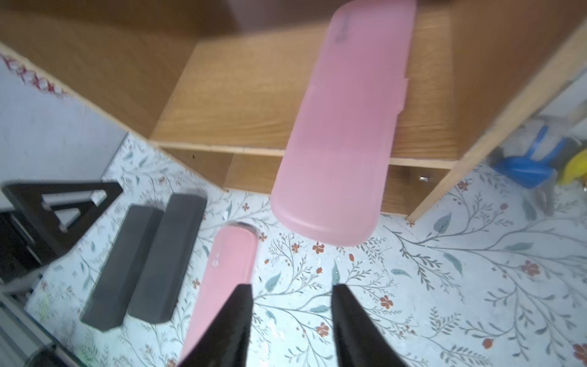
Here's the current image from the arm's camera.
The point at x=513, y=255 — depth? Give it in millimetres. The depth is 248 mm.
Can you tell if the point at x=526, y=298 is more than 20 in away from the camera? Nope.
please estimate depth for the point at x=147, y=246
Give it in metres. Estimated at 0.394 m.
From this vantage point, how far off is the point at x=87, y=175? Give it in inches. Close to 22.0 in.
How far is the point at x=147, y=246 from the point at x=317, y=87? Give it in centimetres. approx 41.7 cm
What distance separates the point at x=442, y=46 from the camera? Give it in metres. Around 0.177 m.
